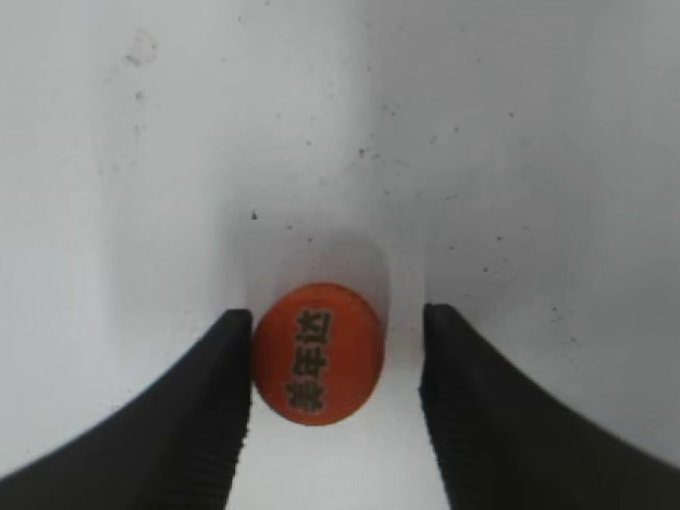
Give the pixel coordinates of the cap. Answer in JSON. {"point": [318, 351]}
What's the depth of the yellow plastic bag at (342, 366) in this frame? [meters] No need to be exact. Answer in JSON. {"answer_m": null}
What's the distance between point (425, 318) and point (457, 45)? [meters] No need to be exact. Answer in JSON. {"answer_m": 0.06}
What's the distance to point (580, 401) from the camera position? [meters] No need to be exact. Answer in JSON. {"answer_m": 0.13}
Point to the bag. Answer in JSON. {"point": null}
